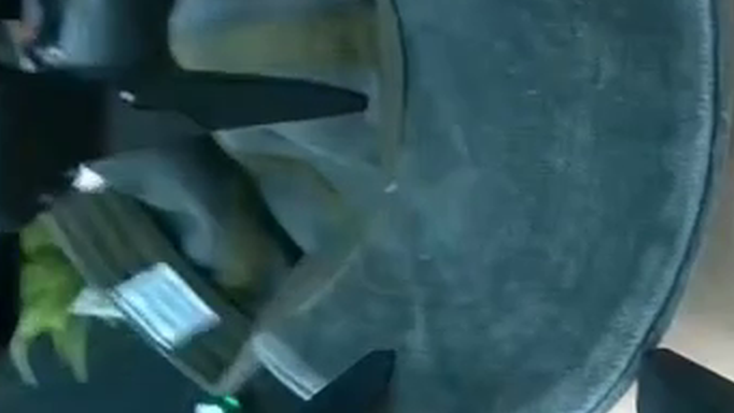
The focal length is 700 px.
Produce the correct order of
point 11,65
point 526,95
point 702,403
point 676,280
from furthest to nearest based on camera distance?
point 11,65
point 526,95
point 676,280
point 702,403

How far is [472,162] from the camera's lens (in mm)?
144

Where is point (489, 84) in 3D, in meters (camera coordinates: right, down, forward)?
(0.024, -0.024, 0.136)

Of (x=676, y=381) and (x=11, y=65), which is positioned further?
(x=11, y=65)

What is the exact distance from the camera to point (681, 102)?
10.5cm

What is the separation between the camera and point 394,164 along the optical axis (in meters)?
0.161

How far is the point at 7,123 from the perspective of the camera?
0.479 ft

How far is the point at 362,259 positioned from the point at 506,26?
0.212ft

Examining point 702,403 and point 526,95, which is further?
point 526,95

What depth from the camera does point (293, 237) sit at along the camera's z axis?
18.4 centimetres

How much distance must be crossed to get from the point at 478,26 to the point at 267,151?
0.227 feet

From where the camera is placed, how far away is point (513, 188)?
136 millimetres

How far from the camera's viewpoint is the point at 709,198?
0.104 metres

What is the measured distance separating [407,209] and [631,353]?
62 millimetres

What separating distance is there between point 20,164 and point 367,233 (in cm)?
7.2

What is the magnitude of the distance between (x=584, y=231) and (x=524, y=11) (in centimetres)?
4.1

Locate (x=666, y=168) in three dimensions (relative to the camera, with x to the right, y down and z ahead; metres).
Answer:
(0.049, -0.006, 0.109)

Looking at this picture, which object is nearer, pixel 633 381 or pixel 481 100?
pixel 633 381

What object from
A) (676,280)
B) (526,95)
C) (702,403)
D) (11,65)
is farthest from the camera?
(11,65)

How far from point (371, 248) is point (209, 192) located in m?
0.046

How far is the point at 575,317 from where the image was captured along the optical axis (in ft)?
0.410

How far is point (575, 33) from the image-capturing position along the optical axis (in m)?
0.118

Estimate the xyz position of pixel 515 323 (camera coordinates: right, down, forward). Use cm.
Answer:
(3.0, 2.3, 13.5)
